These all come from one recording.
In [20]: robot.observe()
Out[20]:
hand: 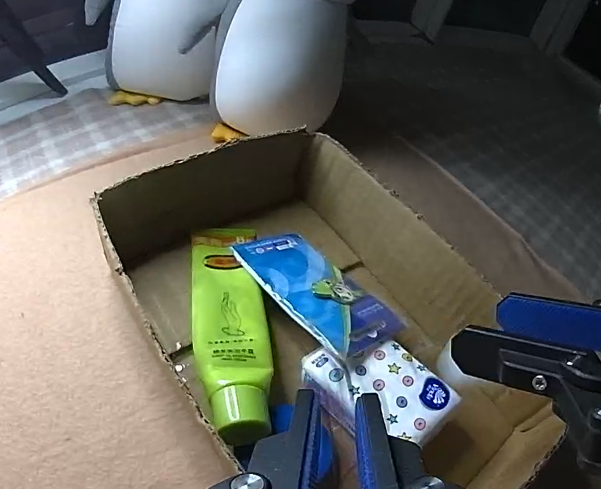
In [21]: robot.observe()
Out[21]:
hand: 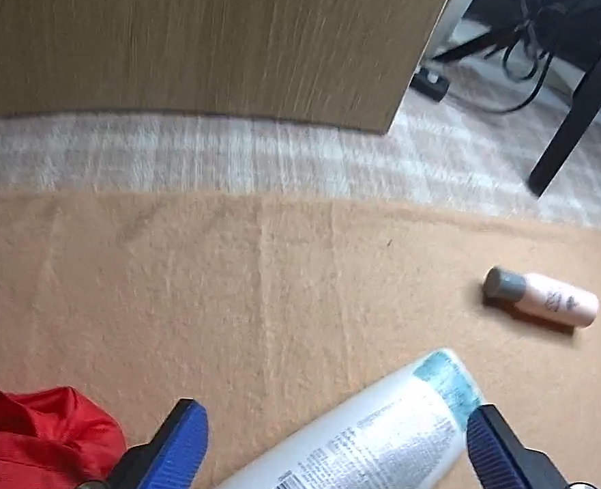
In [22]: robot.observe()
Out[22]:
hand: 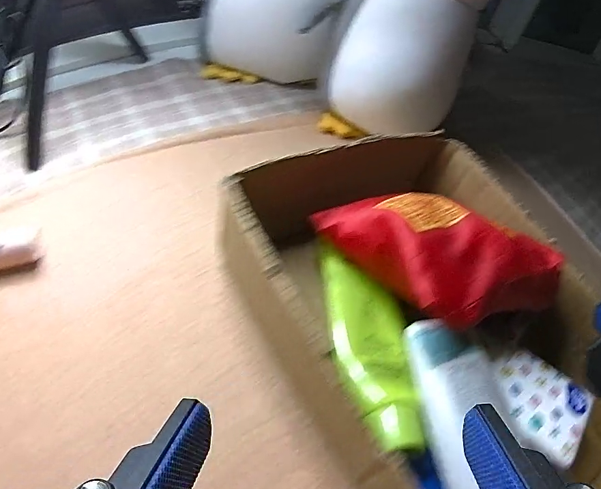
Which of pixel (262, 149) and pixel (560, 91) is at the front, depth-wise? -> Pixel (262, 149).
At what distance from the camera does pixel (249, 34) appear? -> Approx. 0.361 m.
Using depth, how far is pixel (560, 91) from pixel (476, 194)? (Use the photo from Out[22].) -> Approx. 0.623 m.
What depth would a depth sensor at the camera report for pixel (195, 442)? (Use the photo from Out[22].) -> Approx. 0.100 m.
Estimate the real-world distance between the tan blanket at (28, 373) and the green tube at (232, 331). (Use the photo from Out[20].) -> Approx. 0.133 m.
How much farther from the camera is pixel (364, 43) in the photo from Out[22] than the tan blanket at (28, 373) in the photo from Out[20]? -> 0.092 m.
